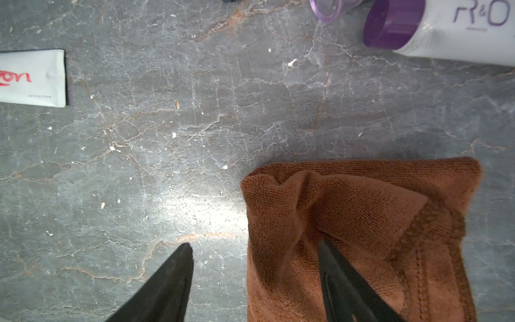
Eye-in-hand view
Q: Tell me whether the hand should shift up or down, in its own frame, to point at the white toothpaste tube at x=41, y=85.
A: Up
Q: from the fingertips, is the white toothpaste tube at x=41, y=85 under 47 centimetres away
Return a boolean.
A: True
